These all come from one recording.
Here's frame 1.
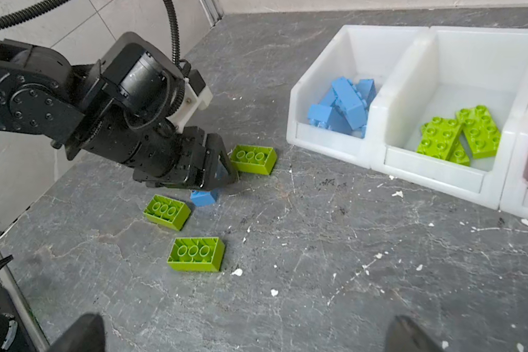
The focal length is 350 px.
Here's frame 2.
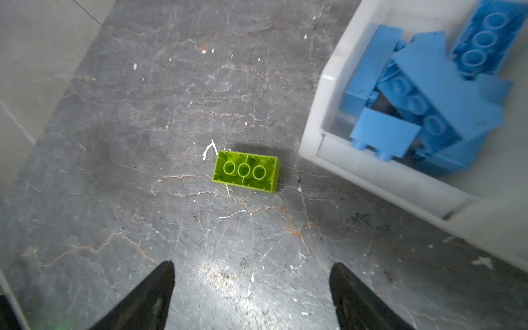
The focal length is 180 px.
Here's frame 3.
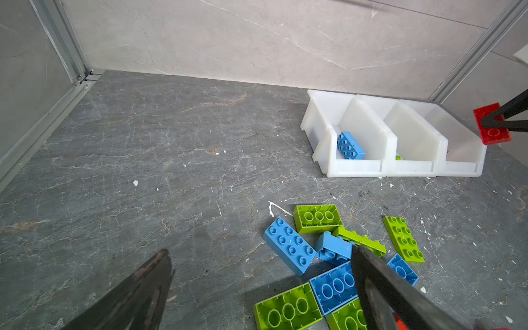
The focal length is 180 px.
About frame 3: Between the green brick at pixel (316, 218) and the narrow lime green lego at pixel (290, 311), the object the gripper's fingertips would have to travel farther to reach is the green brick.
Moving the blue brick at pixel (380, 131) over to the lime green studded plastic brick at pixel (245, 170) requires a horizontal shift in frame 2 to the left.
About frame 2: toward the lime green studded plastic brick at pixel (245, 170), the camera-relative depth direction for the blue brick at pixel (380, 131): farther
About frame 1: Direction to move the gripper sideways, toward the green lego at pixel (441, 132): right.
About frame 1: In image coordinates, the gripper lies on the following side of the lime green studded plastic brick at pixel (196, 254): right.
